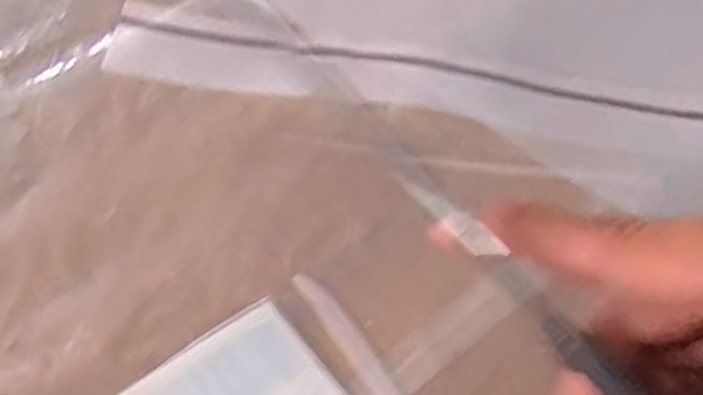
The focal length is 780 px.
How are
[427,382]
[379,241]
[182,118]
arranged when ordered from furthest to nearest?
[182,118] → [379,241] → [427,382]

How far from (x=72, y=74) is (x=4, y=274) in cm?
10.3

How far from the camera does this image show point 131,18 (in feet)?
1.179

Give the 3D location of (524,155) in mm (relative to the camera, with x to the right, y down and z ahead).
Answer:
(69, -17, 321)

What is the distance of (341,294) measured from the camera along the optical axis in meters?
0.280

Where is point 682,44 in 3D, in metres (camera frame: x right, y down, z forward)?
(0.147, -0.068, 0.366)

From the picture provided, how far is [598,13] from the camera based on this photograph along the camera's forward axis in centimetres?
38.0

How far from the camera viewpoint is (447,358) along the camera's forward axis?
10.27 inches

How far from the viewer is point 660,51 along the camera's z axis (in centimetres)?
36.2

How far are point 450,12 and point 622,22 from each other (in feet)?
0.258

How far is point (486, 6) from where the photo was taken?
383mm

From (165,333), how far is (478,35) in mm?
201

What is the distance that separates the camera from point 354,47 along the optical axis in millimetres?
355

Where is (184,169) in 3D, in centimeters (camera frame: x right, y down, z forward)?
(-6.8, -1.1, 31.1)

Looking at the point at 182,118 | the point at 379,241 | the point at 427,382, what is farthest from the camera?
the point at 182,118

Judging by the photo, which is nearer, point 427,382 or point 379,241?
point 427,382

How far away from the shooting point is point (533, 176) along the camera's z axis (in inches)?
12.42

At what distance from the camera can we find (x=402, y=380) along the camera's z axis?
0.259 m

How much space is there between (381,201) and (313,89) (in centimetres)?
6.5

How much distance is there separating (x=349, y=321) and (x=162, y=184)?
95 mm

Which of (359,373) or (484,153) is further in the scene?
(484,153)

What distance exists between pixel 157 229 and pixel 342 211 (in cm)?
7.2
